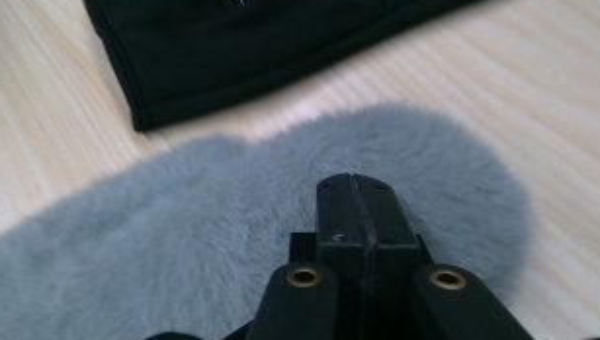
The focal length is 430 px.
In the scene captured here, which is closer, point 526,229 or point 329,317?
point 329,317

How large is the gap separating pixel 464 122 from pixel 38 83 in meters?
0.172

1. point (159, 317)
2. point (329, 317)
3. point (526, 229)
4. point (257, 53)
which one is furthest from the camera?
point (257, 53)

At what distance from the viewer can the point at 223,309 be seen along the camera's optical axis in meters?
0.101

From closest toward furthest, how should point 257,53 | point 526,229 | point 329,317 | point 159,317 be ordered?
point 329,317 < point 159,317 < point 526,229 < point 257,53

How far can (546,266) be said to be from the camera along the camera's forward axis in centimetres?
13.2

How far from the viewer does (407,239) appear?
7.8cm

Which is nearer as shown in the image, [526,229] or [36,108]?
[526,229]

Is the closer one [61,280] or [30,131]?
[61,280]

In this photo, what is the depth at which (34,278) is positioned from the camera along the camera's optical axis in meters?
0.123

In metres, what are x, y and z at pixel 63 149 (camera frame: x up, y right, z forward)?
(0.008, -0.089, 0.162)

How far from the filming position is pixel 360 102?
164 millimetres

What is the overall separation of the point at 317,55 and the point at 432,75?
0.046m

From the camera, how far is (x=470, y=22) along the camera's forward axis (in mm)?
179

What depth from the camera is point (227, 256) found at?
0.369 feet

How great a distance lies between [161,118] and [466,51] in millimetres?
123

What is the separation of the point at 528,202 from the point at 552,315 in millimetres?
37

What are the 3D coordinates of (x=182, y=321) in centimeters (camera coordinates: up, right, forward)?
(-3.6, -2.8, 10.2)

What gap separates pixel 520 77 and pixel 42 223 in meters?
0.184

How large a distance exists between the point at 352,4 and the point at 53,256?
0.458ft

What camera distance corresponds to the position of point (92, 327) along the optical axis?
107mm

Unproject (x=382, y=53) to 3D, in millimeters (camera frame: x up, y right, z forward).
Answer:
(48, 34, 174)

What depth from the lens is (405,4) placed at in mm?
174
